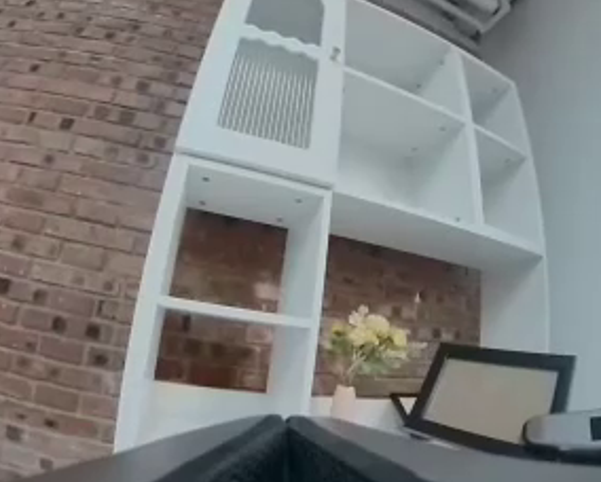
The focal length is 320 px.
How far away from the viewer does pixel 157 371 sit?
2.213ft

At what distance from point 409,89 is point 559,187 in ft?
2.350

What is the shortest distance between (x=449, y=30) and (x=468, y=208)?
135.4 cm

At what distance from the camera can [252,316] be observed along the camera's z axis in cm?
49.1

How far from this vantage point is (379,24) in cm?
84.9

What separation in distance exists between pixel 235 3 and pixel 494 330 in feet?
3.756

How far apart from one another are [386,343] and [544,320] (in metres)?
0.492

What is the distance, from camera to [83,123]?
0.742 m

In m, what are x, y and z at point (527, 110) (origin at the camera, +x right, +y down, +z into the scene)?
(1.047, -0.602, 1.261)

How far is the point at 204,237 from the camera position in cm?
78.0

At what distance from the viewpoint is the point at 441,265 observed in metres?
1.054

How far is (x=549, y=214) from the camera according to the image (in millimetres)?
1113

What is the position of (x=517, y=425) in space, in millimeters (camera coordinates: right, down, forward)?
(196, 162, 232)

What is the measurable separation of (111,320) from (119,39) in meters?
0.860

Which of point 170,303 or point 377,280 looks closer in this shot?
point 170,303

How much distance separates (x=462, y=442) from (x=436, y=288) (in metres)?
0.834

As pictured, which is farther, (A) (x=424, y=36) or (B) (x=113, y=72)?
(A) (x=424, y=36)

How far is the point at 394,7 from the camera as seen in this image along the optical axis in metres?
1.360

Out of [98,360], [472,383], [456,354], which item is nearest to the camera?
[472,383]

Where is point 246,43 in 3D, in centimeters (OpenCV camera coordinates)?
(-10.8, -41.6, 60.5)

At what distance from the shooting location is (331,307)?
872mm

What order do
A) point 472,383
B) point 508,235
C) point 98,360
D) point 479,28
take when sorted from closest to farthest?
point 472,383
point 98,360
point 508,235
point 479,28

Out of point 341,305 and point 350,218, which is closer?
point 350,218
